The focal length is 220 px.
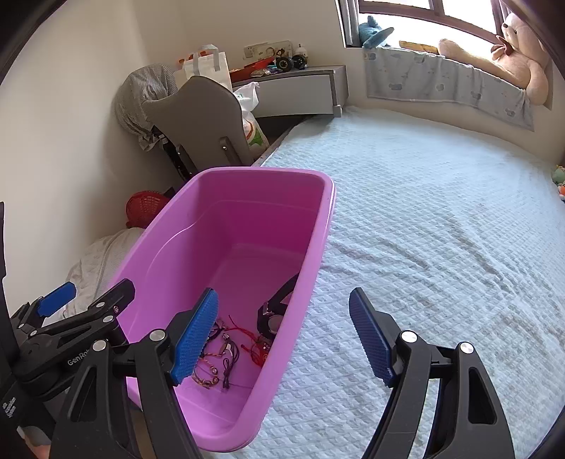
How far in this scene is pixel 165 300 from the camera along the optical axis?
318 mm

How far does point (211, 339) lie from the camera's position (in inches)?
13.66

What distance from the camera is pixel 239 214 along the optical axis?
0.41 metres

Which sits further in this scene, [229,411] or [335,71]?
[335,71]

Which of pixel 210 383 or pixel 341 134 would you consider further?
pixel 341 134

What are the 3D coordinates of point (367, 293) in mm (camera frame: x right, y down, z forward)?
(151, 94, 362)

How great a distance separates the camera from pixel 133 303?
0.26 meters

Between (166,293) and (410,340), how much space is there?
13.96 inches

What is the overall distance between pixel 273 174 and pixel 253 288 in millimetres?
214

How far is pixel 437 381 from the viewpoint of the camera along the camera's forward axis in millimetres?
225

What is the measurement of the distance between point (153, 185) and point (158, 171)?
0.305 ft

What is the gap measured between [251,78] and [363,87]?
2.087 feet

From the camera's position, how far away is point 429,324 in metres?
0.29

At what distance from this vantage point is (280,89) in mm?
772

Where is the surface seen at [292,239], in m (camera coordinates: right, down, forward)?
(0.017, -0.003, 0.414)

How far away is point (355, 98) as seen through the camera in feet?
3.36

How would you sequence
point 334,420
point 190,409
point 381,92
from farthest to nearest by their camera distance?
point 381,92, point 190,409, point 334,420

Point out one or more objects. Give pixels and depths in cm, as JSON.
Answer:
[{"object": "pale quilted bed", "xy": [441, 230], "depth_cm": 41.2}]
